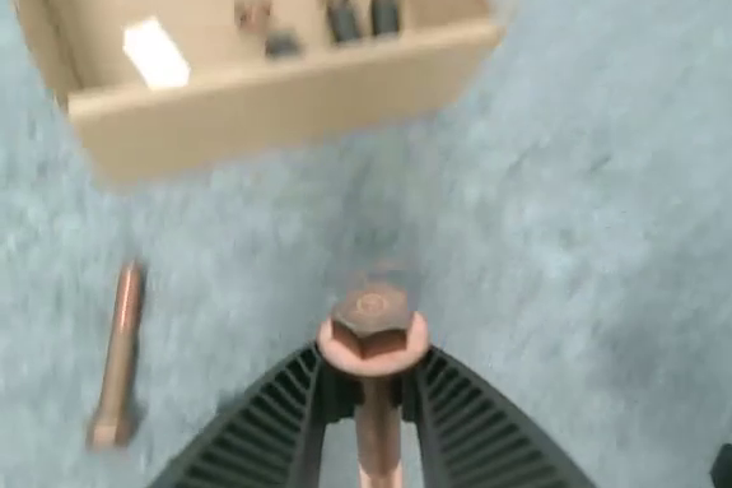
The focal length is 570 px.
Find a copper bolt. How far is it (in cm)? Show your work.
Position in the image: (111, 427)
Opposite edges: (107, 447), (142, 275)
Apparent size = sqrt((142 - 107)^2 + (447 - 275)^2) = 176 px
Actual size ≈ 7.3 cm
Depth = focal length * actual size / apparent size = 570 * 7.3 / 176 = 23.6 cm
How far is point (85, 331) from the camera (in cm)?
24.8
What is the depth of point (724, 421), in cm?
31.9
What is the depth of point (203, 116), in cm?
24.0
